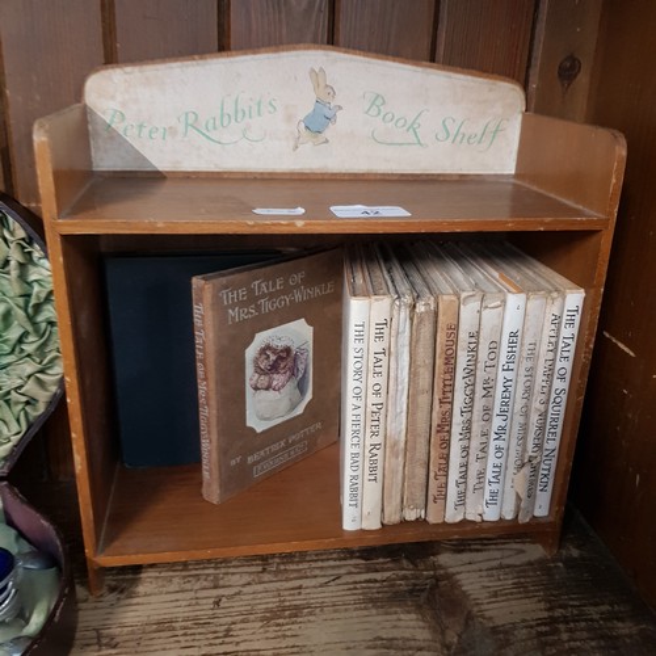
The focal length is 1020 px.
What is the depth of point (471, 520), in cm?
63.3
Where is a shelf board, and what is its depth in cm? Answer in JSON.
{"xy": [318, 201], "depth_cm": 58.4}
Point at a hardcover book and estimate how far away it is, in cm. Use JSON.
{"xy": [353, 390], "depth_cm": 58.9}
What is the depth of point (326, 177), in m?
0.655
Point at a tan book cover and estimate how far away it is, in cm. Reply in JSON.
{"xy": [419, 392], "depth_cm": 59.7}
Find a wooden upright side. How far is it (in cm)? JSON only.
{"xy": [78, 314], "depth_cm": 56.7}
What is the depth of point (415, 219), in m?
0.549
